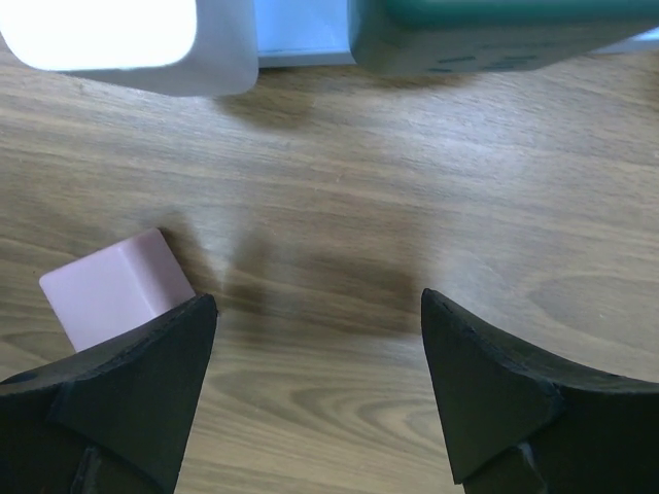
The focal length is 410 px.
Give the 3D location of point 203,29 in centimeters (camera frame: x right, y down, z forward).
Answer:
(-2.2, -3.7, 6.8)

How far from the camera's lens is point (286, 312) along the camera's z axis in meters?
0.17

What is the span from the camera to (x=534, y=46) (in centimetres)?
8.0

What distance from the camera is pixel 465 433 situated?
3.96 inches

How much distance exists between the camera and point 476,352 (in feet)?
0.30

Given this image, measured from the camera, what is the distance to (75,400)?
7.0 centimetres

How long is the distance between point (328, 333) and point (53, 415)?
113 millimetres

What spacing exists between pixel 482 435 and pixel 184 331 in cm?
8.5

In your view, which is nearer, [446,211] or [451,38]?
[451,38]

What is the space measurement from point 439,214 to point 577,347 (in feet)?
0.28

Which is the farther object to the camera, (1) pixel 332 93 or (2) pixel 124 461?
(1) pixel 332 93

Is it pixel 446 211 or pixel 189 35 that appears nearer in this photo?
pixel 189 35

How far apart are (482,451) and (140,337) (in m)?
0.09

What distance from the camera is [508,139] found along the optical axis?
0.15 metres

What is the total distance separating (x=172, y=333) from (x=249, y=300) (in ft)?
0.18

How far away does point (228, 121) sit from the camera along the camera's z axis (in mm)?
147

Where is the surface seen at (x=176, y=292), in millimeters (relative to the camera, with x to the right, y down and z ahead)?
(-57, 16, 148)

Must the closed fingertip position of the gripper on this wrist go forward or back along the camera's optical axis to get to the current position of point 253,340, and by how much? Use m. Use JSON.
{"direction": "forward", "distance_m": 0.021}

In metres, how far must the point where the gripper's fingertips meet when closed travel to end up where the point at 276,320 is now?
0.03

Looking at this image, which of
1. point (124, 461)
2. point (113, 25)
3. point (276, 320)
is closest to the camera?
point (113, 25)

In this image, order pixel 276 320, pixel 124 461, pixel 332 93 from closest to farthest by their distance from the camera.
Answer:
pixel 124 461 < pixel 332 93 < pixel 276 320

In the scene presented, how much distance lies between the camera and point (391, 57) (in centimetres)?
8.7

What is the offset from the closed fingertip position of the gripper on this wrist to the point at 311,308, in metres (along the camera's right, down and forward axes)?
(-0.003, 0.004, 0.017)

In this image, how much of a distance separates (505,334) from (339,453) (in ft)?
0.38

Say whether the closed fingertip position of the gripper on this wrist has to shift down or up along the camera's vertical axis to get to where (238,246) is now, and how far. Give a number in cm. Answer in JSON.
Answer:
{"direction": "up", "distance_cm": 2.1}

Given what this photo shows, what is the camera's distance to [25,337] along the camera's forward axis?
17.0cm

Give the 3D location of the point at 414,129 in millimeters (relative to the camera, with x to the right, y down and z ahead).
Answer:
(30, -44, 148)
